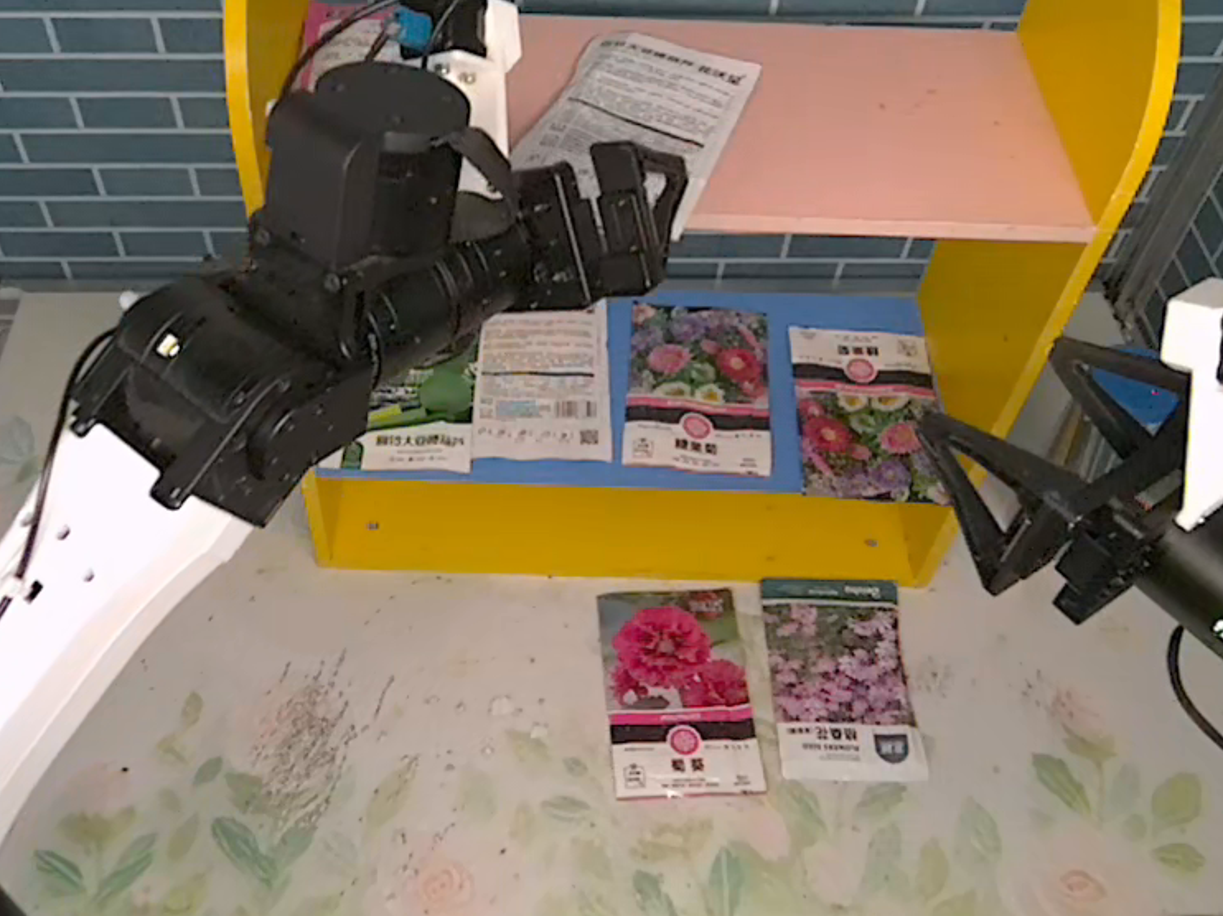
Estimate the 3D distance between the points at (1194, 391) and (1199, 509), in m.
0.049
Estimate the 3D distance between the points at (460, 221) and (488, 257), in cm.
2.0
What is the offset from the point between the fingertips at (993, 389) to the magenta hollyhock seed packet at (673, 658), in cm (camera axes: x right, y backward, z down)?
-9.2, -41.1, 21.4
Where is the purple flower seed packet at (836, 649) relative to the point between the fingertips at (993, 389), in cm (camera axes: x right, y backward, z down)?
3.6, -40.2, 20.5
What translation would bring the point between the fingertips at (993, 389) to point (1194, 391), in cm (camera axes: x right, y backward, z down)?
3.4, 10.5, 0.1
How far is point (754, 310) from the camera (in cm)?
101.9
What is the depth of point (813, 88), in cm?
78.1
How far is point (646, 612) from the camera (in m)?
0.992
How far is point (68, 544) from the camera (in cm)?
41.5
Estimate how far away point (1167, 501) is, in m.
0.473
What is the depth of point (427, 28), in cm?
51.5
